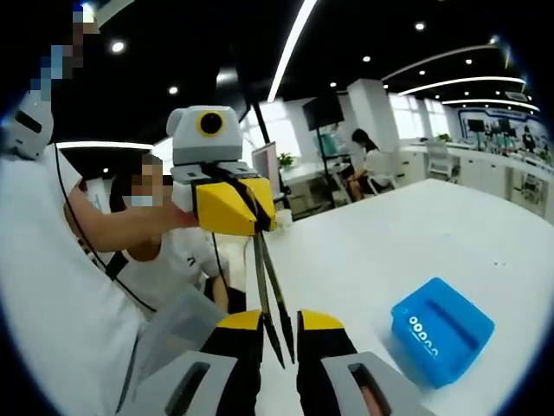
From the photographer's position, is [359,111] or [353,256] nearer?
[353,256]

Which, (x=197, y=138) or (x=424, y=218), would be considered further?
(x=424, y=218)

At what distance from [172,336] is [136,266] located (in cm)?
22.9

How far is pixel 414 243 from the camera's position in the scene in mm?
411

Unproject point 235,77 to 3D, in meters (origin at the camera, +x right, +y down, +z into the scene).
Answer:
(-0.171, -0.558, 0.529)

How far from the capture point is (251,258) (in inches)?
23.89

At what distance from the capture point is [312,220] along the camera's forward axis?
0.770 meters

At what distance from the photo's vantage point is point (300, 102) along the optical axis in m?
4.099

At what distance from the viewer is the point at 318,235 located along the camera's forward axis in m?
0.634

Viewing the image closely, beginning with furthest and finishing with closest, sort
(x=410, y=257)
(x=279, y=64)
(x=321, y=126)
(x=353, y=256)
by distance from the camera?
(x=279, y=64) > (x=321, y=126) > (x=353, y=256) > (x=410, y=257)

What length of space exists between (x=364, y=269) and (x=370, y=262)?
3.3cm

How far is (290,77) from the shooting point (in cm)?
312.5

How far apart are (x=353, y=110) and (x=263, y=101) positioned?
2.480m

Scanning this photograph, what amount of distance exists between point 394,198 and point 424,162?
8.435 feet

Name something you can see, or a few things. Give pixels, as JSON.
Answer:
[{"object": "tweezers", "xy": [265, 295]}]

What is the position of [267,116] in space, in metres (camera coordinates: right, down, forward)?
(-0.292, -2.704, 4.131)

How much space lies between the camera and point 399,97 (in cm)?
353.9

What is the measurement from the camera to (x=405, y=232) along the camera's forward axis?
47.2 cm
